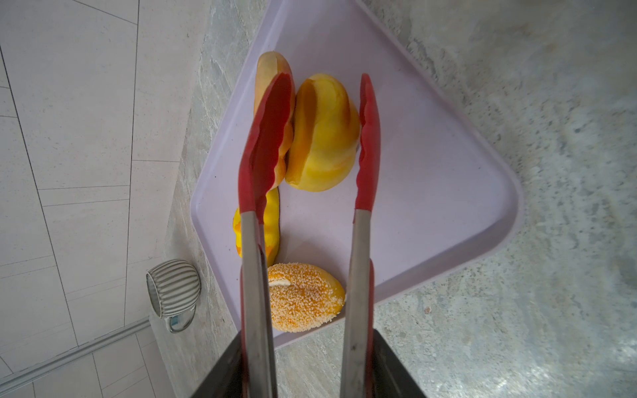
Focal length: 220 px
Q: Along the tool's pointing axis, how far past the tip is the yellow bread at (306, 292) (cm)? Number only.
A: 9.0
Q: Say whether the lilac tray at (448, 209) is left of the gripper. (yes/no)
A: no
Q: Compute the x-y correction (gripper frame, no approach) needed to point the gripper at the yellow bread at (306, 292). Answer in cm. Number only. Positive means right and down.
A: (0.2, 6.2)
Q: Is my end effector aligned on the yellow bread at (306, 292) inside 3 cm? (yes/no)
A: no
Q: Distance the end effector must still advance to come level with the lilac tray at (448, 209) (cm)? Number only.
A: 7.5
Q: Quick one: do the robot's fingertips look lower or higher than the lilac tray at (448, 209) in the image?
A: lower
